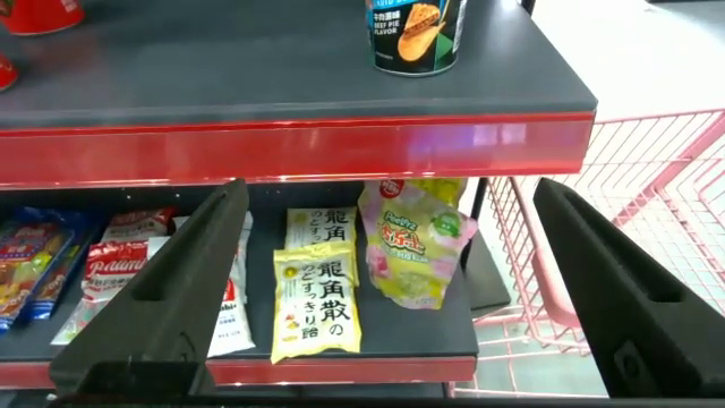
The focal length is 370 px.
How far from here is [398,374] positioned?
23.64 inches

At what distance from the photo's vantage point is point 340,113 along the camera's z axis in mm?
228

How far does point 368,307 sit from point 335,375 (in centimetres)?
12.0

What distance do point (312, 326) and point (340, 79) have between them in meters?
0.44

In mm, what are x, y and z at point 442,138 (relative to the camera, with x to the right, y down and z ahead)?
(53, -41, 238)

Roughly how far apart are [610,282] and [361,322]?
0.56 m

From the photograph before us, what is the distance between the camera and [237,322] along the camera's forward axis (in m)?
0.60

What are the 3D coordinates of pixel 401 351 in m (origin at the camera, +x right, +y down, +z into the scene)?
(0.066, 0.237, 0.585)

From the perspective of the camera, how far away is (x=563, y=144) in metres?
0.24

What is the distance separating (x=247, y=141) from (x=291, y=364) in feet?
1.48

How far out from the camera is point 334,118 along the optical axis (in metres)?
0.23

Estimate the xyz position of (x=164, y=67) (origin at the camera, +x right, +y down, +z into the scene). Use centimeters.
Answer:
(-15.2, -10.5, 28.7)

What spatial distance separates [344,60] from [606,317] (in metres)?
0.24

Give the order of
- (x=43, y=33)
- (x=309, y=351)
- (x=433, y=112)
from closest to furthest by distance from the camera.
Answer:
(x=433, y=112) < (x=43, y=33) < (x=309, y=351)

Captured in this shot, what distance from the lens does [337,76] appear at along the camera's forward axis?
26.1cm

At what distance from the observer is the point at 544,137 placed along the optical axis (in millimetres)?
240

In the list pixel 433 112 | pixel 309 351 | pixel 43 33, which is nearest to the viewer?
pixel 433 112

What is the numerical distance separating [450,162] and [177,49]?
0.807ft

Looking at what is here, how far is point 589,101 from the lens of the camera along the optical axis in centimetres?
23.1

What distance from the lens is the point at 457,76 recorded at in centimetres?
25.5

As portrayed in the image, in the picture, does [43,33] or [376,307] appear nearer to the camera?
[43,33]

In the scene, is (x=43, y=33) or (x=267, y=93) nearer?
(x=267, y=93)
